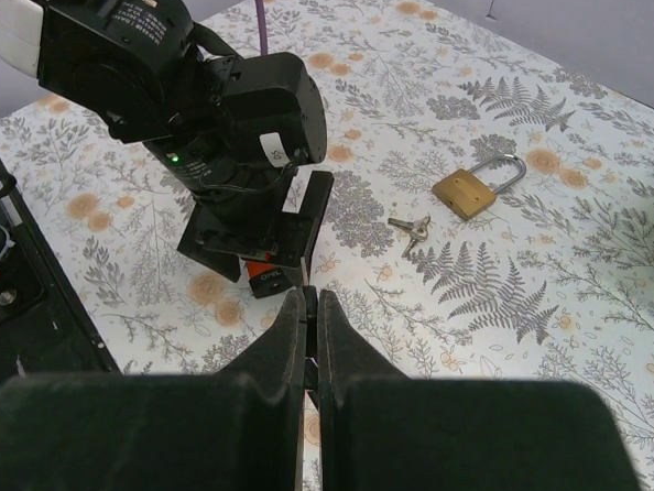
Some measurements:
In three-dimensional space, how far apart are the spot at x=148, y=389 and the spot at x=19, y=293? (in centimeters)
53.8 centimeters.
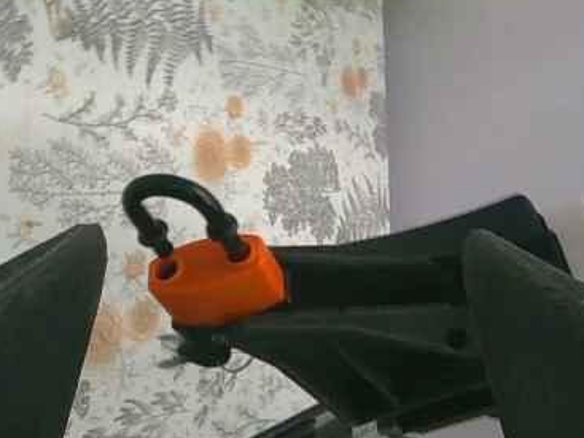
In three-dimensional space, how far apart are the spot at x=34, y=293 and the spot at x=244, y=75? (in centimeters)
45.5 centimeters.
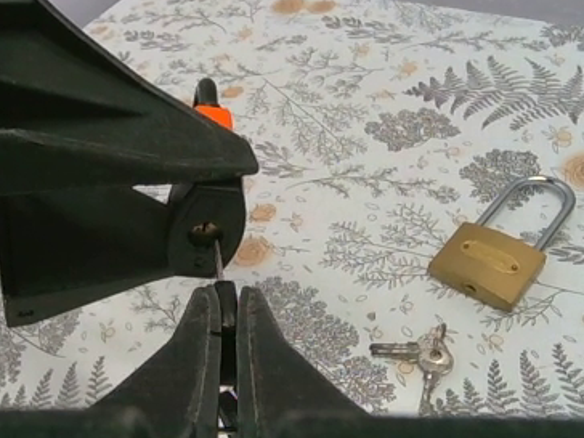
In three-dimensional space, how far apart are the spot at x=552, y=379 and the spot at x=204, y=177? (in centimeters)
26.7 centimeters.
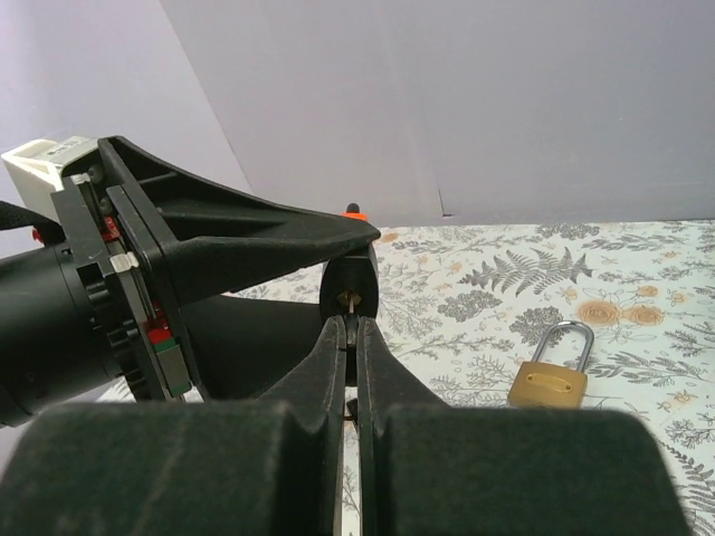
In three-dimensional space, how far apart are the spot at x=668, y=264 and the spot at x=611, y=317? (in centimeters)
10.5 centimeters.
